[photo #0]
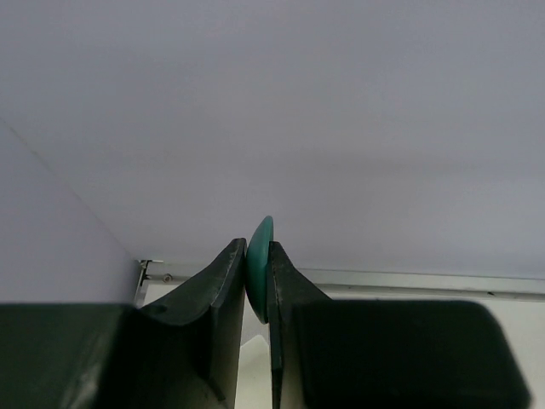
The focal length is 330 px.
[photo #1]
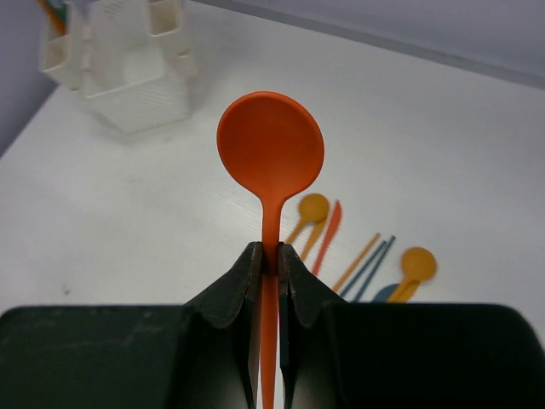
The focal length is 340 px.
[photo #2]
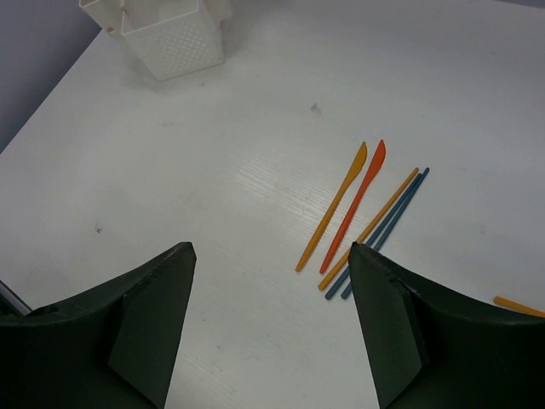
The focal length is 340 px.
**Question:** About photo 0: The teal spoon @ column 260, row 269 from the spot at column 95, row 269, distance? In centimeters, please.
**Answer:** 36.7 cm

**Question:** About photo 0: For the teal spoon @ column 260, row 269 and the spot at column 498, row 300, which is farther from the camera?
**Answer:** the spot at column 498, row 300

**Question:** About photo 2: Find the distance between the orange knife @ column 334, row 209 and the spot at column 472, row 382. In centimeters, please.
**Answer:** 35.4 cm

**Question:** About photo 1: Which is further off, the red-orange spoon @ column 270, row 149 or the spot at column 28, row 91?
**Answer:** the spot at column 28, row 91

